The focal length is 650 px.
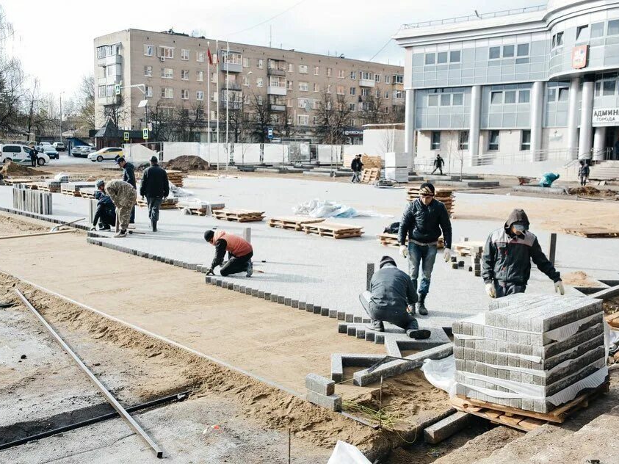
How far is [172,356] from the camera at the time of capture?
803cm

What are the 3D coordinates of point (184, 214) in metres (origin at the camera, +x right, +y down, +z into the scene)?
(-4.21, -0.58, 22.06)

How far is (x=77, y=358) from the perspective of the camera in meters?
7.92

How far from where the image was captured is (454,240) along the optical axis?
1675 cm

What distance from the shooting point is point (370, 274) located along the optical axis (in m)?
10.0

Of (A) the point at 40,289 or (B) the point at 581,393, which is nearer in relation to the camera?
(B) the point at 581,393

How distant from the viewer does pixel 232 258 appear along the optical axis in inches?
480

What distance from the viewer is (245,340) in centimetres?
861

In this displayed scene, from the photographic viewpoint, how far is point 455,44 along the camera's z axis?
2205 inches

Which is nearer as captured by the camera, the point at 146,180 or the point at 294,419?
the point at 294,419

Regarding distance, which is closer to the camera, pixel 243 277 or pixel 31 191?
pixel 243 277

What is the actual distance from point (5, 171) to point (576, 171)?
1483 inches

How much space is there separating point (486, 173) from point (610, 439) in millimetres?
49958

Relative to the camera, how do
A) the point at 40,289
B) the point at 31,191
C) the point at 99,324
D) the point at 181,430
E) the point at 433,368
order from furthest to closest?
1. the point at 31,191
2. the point at 40,289
3. the point at 99,324
4. the point at 433,368
5. the point at 181,430

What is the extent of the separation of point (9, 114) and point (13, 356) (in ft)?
209

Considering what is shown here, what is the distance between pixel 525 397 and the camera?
5.99 metres

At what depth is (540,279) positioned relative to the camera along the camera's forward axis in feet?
40.6

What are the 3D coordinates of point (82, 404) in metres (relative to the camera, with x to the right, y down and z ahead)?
(-2.30, 1.75, 6.63)

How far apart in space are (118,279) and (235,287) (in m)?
2.50

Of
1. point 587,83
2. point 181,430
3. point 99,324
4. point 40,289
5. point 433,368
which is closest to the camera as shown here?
point 181,430

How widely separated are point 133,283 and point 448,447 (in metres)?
7.67

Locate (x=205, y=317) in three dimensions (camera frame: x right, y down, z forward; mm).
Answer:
(-1537, 1270, 9714)

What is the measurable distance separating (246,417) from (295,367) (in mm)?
1368
